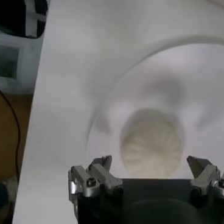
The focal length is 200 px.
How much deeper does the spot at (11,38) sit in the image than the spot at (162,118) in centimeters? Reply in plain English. Roughly 54.9 centimeters farther from the camera.
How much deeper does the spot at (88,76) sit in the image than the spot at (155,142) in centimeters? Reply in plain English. Roughly 4.6 centimeters farther from the camera.
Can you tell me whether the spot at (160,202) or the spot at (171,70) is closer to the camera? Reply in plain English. The closer one is the spot at (160,202).
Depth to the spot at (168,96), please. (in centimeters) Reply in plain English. 27.4 centimeters.
